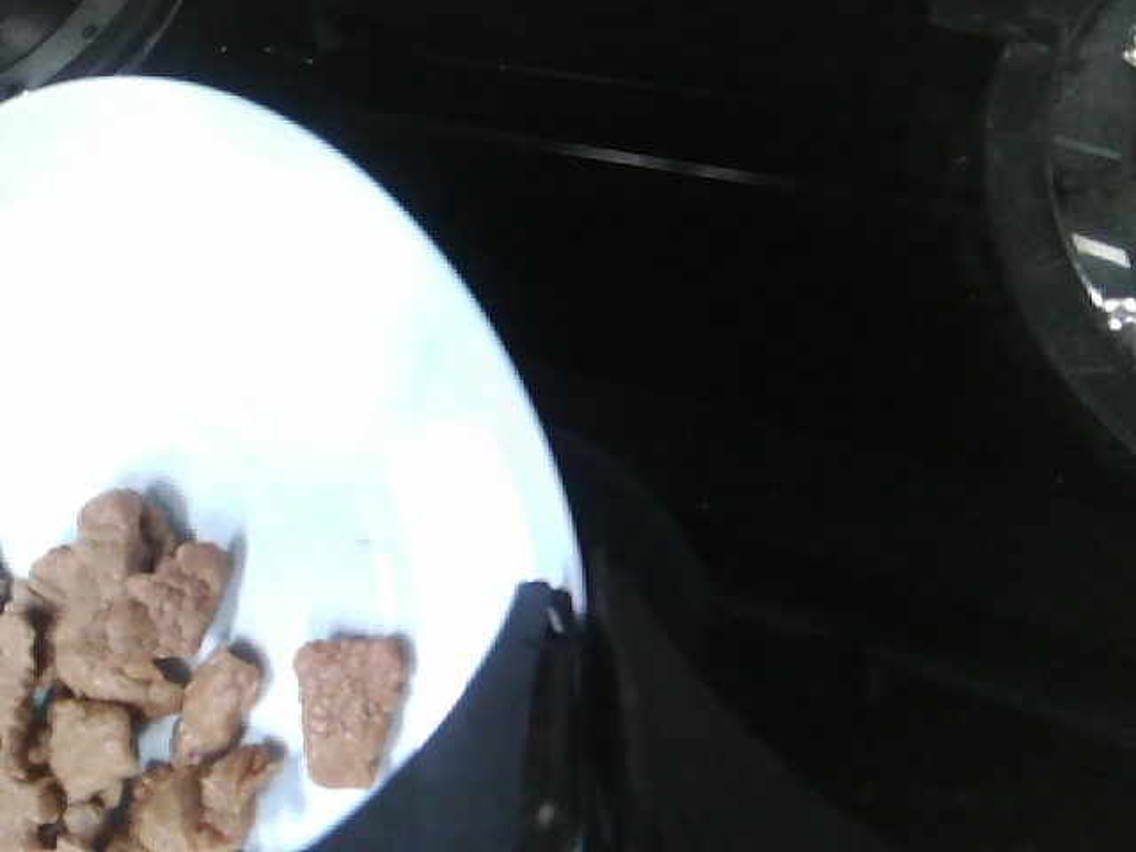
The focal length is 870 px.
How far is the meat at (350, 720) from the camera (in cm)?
13.4
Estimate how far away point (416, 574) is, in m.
0.145
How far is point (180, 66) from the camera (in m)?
0.292
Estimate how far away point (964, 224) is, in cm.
20.6
